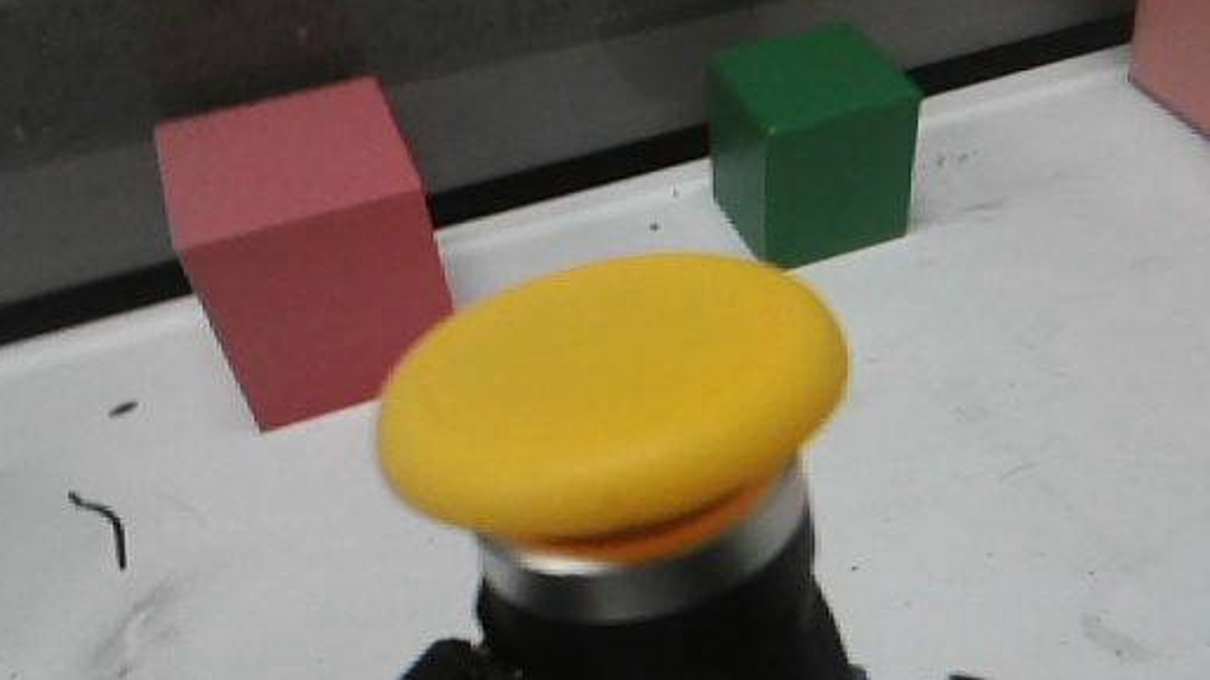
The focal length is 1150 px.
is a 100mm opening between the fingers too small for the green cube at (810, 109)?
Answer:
no
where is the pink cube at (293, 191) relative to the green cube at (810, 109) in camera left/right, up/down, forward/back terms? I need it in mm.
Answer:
131 to the left, 33 down, 40 back
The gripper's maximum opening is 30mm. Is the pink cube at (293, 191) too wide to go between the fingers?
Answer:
yes
